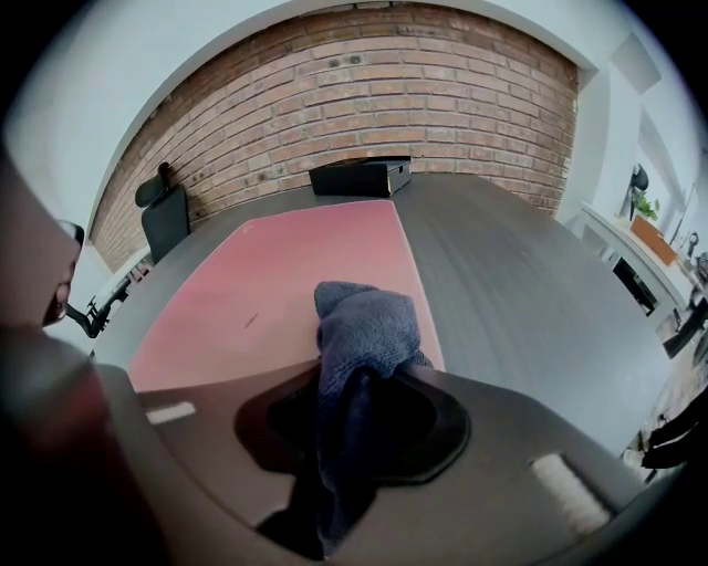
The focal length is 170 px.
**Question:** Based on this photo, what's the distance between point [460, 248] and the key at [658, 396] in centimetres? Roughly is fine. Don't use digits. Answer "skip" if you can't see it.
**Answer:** skip

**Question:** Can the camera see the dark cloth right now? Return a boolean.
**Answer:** true

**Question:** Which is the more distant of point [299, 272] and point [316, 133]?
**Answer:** point [316, 133]

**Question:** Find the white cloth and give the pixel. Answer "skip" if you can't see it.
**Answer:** skip

